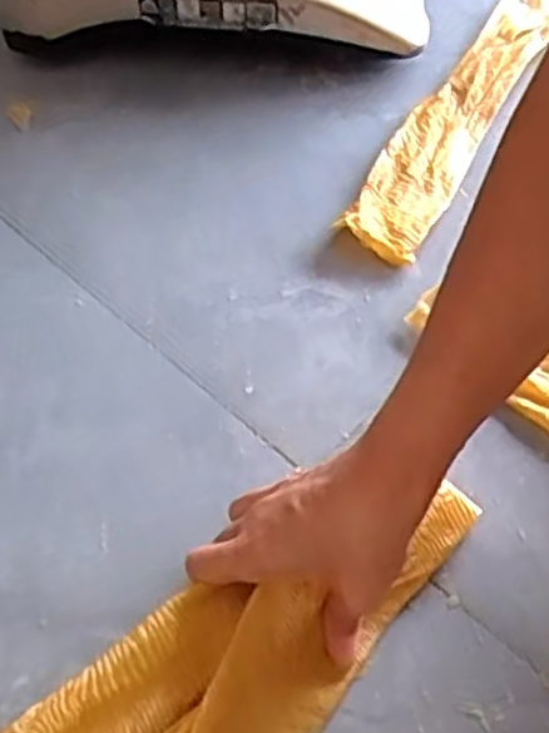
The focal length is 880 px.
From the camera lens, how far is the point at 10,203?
0.646 metres

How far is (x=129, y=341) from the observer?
22.89 inches

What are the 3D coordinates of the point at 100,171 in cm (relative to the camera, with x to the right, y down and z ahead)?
(-12.8, -14.8, 66.3)

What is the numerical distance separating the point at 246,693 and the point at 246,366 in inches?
8.17

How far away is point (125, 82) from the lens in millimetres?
711

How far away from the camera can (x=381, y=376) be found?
561 millimetres

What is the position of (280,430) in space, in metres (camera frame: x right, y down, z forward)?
(0.005, 0.038, 0.542)

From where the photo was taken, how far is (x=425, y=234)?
60.9 centimetres

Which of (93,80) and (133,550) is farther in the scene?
(93,80)

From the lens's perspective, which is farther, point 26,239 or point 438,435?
point 26,239

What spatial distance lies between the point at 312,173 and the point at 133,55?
17.8cm

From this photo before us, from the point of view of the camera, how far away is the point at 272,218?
646 millimetres

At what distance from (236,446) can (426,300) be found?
15.8 cm

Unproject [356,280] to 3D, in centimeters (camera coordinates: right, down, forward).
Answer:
(5.8, -6.1, 60.3)

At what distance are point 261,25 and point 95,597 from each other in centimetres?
44.3

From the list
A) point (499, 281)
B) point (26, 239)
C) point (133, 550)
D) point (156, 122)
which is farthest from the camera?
point (156, 122)

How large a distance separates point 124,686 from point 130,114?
1.462 ft

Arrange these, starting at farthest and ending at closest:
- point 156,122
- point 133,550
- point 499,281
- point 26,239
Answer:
1. point 156,122
2. point 26,239
3. point 133,550
4. point 499,281

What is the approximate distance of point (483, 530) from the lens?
50.4cm

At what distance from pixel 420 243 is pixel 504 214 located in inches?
10.50

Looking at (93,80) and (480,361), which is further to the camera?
(93,80)

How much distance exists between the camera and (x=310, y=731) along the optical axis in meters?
0.446

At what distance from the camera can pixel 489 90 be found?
68.8 cm
